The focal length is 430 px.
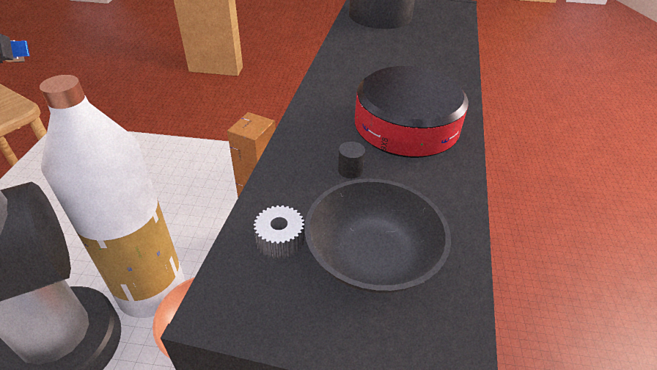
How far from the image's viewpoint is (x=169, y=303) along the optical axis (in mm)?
538

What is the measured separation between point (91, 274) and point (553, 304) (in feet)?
4.061

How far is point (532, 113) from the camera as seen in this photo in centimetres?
203.5

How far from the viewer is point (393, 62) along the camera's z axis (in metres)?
0.434

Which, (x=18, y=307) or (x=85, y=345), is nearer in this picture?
(x=18, y=307)

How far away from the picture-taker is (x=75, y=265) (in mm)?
604

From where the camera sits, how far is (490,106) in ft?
6.781

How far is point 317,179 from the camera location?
30.4cm

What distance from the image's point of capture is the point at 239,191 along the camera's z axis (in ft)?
1.840

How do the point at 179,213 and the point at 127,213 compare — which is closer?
the point at 127,213

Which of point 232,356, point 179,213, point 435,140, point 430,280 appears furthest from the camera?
point 179,213

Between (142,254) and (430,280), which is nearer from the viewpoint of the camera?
(430,280)

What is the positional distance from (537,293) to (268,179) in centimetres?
126.1

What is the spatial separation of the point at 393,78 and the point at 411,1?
0.640 ft

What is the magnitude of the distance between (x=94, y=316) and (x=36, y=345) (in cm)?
7.2

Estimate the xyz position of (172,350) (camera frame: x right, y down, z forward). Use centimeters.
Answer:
(-8.1, 8.5, 22.2)

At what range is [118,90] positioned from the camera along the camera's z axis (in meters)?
2.075

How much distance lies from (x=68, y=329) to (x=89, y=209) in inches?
6.01

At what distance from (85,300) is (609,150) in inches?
79.40

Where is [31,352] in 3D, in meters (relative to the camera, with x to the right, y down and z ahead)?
(-0.311, 0.175, 0.450)

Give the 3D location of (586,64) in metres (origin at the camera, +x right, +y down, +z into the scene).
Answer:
(1.448, -0.678, 2.416)

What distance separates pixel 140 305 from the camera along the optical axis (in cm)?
52.9

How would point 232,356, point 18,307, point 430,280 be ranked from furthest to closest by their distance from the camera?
point 18,307 > point 430,280 > point 232,356
